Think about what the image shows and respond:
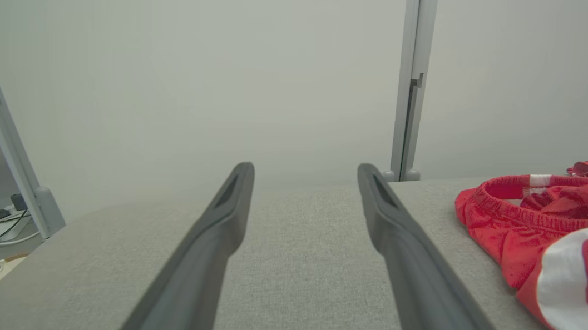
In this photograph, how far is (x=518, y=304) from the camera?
0.725 feet

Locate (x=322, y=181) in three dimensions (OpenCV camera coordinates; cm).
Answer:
(8.3, 4.6, 75.5)

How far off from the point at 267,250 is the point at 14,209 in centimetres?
129.1

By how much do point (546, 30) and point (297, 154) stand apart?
0.674 metres

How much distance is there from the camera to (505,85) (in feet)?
2.072

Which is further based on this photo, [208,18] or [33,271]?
[208,18]

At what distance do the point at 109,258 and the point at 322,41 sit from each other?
1.807ft

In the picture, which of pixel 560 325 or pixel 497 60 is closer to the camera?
pixel 560 325

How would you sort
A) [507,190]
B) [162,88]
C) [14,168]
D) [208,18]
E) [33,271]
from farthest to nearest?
1. [14,168]
2. [162,88]
3. [208,18]
4. [33,271]
5. [507,190]

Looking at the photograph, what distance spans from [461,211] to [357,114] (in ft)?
1.334

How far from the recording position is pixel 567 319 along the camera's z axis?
185 millimetres

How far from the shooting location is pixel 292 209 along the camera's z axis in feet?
1.284

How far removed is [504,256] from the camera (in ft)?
0.800

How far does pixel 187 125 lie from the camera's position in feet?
2.291

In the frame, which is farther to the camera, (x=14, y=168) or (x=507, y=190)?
(x=14, y=168)

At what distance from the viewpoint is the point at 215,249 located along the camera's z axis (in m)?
0.074

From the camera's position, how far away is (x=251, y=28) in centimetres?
59.7

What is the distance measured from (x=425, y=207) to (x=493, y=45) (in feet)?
1.658

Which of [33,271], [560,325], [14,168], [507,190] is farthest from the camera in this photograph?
[14,168]

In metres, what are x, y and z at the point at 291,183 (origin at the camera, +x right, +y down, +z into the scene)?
(-0.003, 0.050, 0.756)

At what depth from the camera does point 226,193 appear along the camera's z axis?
0.296 feet

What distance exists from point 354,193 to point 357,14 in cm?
41.3

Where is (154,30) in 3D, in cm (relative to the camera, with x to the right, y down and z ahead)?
(-30.5, -29.6, 60.4)
